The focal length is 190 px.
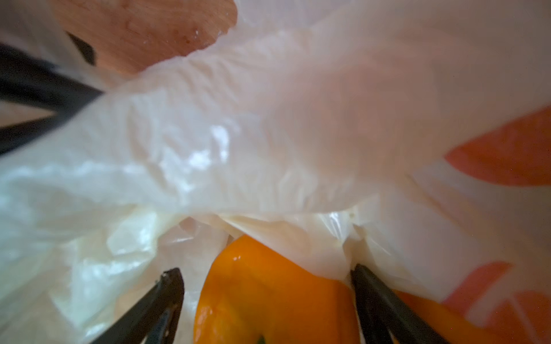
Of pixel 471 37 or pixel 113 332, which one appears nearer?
pixel 113 332

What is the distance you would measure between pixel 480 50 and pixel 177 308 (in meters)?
0.202

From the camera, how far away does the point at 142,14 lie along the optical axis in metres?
0.180

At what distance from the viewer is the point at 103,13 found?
7.66 inches

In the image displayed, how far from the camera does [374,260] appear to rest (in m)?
0.093

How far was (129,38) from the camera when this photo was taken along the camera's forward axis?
182 mm

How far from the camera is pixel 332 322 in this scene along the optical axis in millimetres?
73

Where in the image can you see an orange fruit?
[268,300]

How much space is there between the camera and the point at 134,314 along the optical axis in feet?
0.215

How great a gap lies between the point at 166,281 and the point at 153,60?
0.561ft

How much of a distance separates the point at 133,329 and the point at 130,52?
0.683ft

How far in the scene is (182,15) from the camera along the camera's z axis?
16.7cm

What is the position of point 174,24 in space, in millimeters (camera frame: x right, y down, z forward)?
(-82, -116, 169)

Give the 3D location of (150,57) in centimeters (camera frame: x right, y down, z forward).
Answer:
(-10.6, -9.1, 17.2)

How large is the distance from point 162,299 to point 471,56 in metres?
0.191

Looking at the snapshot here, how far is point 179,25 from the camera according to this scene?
0.167m
